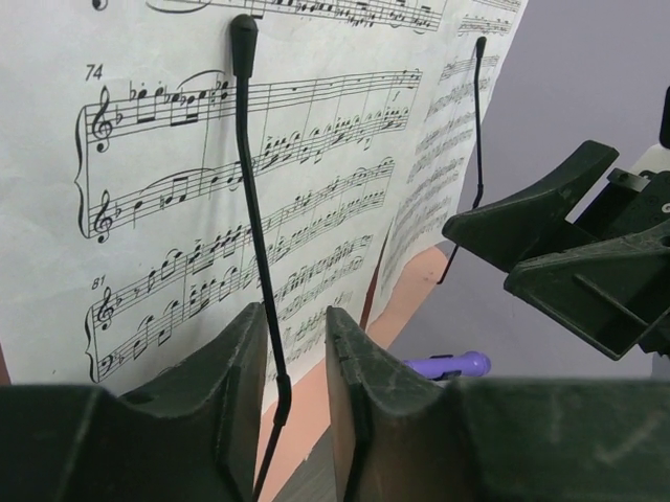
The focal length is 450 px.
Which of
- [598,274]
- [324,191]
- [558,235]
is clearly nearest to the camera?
[324,191]

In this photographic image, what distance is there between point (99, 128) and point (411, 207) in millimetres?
279

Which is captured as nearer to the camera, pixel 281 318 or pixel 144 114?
pixel 144 114

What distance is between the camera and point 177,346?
134 mm

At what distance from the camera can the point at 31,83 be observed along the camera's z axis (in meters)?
0.06

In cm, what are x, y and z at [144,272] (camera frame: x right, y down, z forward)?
(-4.6, 0.5, 10.5)

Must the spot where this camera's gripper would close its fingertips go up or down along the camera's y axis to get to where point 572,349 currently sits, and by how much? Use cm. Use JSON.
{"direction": "down", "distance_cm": 15.3}

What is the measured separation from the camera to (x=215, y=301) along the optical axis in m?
0.14

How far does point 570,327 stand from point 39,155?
0.24m

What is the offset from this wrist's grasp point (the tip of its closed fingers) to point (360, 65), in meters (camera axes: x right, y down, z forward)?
(0.023, -0.085, 0.014)

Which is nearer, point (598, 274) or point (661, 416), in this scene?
point (661, 416)

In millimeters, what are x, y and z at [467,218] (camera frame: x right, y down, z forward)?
(78, -20, 274)

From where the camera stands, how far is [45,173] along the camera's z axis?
0.232 feet

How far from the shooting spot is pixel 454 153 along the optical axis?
1.296 ft

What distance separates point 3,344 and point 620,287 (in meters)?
0.26

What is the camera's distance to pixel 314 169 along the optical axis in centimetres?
16.6

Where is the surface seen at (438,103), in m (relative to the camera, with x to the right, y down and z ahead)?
(0.061, -0.088, 0.273)

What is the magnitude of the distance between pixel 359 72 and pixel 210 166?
81 mm

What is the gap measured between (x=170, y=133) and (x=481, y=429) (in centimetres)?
8.5

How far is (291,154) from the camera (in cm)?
14.6

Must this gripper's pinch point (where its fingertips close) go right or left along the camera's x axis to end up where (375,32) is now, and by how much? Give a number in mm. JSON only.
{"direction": "right", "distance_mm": 28}

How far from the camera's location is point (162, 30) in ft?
0.27

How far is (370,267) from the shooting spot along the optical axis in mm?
272

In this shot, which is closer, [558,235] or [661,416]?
[661,416]

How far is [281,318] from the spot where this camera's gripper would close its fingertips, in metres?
0.06

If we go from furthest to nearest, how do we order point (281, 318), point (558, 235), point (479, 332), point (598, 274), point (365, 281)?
point (479, 332), point (558, 235), point (365, 281), point (598, 274), point (281, 318)

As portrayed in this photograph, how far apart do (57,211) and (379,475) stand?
68 millimetres
